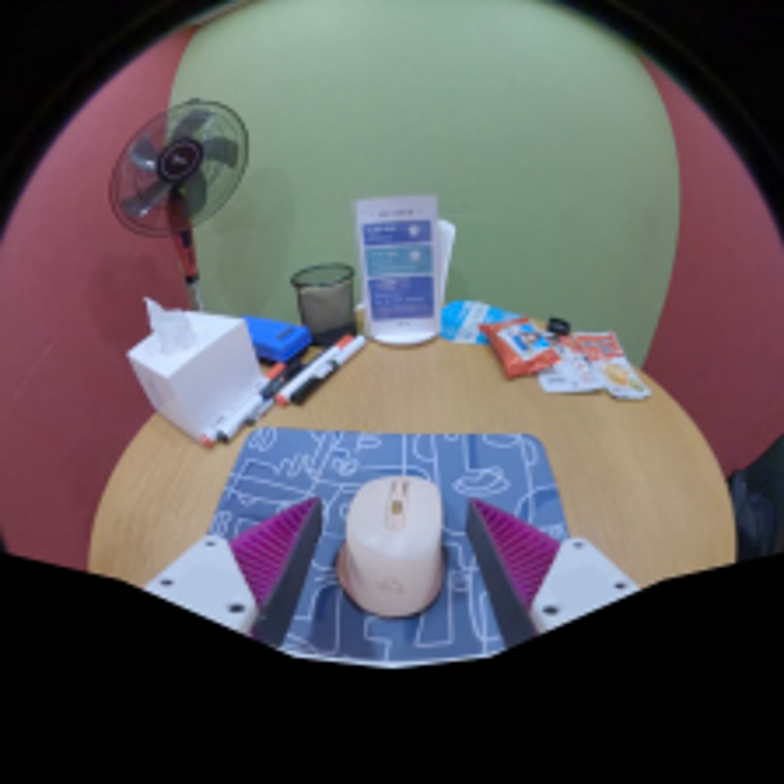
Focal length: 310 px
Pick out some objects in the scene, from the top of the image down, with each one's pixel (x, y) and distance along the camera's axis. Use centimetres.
1. white sign stand: [400, 239], 35.2 cm
2. black mesh pen holder: [327, 302], 39.2 cm
3. small black object: [558, 327], 44.3 cm
4. blue box: [274, 341], 37.4 cm
5. orange snack packet: [519, 348], 37.1 cm
6. marker pen: [351, 348], 40.4 cm
7. marker pen: [309, 372], 35.9 cm
8. marker pen: [278, 376], 35.8 cm
9. small black object: [278, 383], 34.8 cm
10. white tissue box: [194, 386], 26.4 cm
11. marker pen: [225, 428], 28.8 cm
12. blue mouse pad: [274, 470], 26.3 cm
13. beige computer mouse: [390, 561], 15.7 cm

